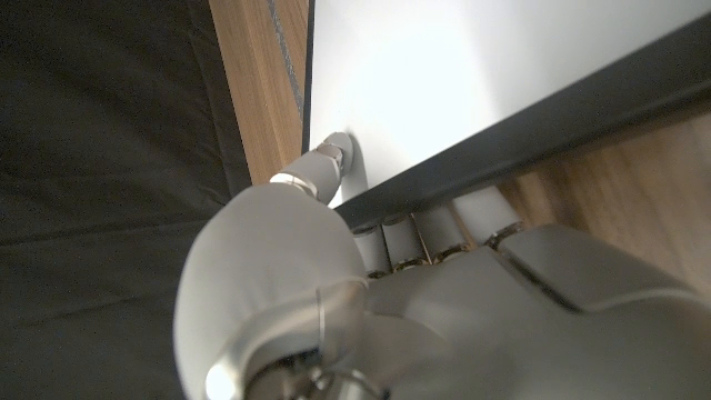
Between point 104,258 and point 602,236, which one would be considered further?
point 104,258

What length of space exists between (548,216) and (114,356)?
0.542 meters

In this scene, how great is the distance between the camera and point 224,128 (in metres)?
0.536

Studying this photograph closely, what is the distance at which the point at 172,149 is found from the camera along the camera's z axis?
47.0 centimetres

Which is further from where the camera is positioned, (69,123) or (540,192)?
(69,123)

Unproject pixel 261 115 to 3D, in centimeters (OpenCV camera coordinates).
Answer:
(-15.9, -15.1, 44.4)

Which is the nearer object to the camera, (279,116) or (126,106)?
(279,116)

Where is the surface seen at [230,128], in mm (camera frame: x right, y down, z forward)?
(-262, -157, 542)

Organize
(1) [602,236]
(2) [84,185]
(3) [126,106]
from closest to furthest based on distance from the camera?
(1) [602,236], (2) [84,185], (3) [126,106]

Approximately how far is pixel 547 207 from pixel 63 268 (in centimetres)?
56.8

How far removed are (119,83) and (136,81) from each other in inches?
1.00

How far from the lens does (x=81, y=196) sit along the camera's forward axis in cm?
38.2

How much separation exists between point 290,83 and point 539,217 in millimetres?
326

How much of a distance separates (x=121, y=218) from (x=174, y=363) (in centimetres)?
23.3

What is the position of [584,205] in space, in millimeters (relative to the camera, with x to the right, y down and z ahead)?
(125, -1, 132)

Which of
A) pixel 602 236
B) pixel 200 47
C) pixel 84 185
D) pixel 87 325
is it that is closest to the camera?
pixel 602 236

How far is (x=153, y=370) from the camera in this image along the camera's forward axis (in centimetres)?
38.1

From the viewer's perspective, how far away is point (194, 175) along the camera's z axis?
48.1cm

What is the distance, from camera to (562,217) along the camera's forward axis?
0.139m

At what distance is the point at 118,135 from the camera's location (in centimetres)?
42.8

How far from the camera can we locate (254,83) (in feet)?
1.462

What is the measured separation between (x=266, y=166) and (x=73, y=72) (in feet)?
1.115

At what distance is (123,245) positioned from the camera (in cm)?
39.6
